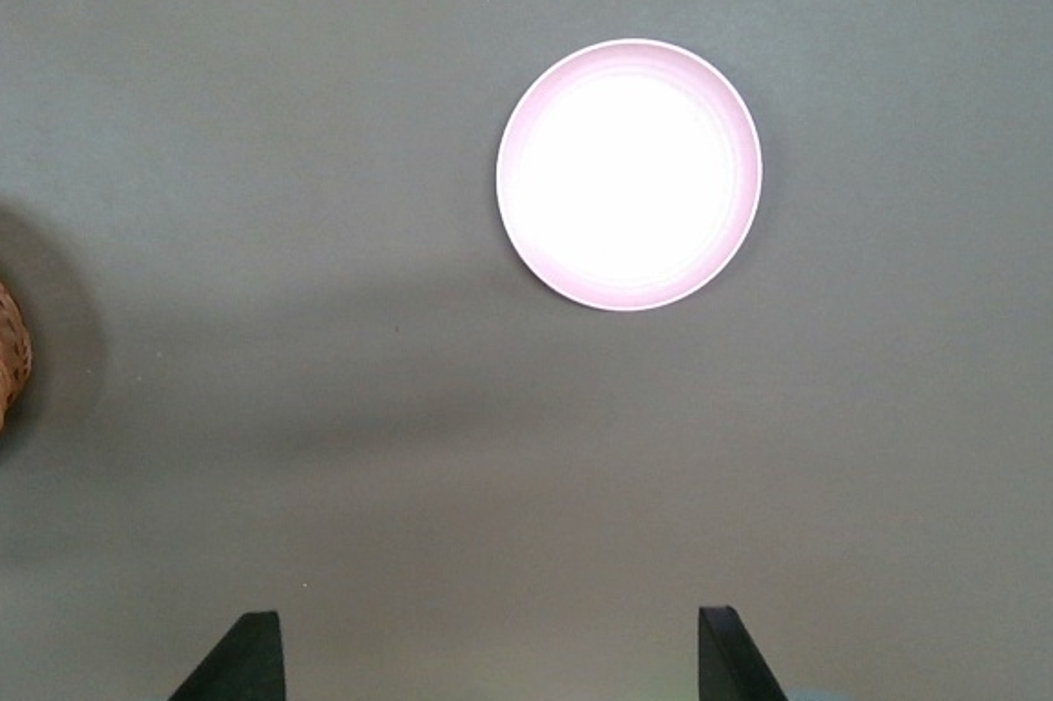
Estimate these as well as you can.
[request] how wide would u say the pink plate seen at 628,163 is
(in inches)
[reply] 7.7 inches.
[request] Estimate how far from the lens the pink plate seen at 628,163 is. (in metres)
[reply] 0.532 metres.
